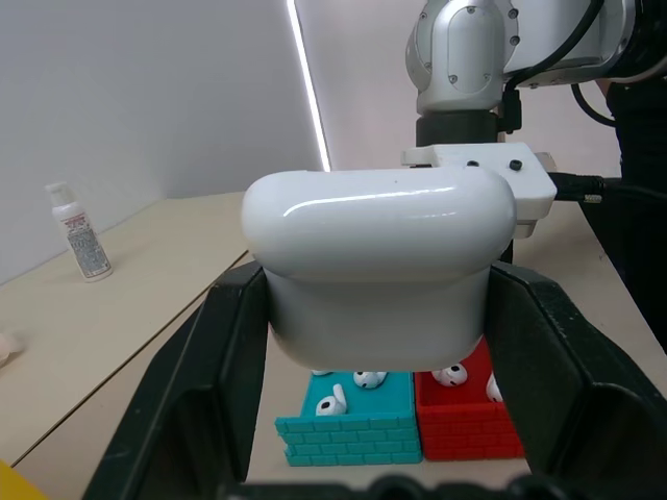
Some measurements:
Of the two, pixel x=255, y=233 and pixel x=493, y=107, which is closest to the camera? Pixel x=255, y=233.
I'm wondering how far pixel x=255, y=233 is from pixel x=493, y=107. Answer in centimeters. 20.6cm.
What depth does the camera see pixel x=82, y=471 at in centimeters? 24.1cm.
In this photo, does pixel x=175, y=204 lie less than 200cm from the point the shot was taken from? Yes.
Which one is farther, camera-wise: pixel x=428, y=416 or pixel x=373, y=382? Pixel x=373, y=382.
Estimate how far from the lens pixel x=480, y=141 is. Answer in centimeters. 23.6cm.
